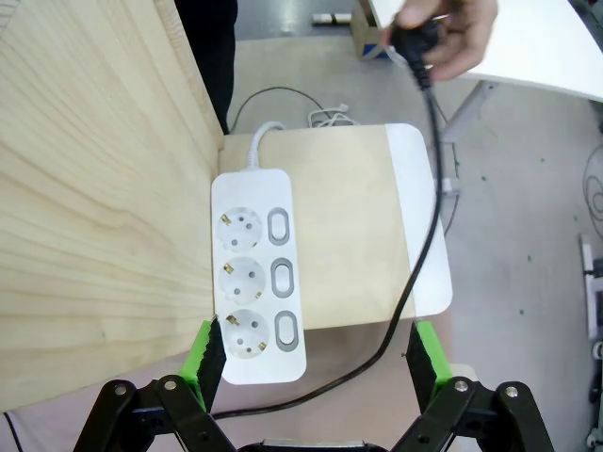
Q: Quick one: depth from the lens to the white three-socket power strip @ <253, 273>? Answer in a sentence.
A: From the lens, the white three-socket power strip @ <253, 273> is about 273 mm away.
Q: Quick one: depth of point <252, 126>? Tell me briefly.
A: From the lens, point <252, 126> is about 1394 mm away.
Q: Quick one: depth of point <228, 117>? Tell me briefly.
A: From the lens, point <228, 117> is about 1405 mm away.
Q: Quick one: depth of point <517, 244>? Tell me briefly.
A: From the lens, point <517, 244> is about 1300 mm away.
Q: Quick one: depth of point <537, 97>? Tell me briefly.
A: From the lens, point <537, 97> is about 1493 mm away.
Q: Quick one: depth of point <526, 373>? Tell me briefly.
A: From the lens, point <526, 373> is about 1184 mm away.
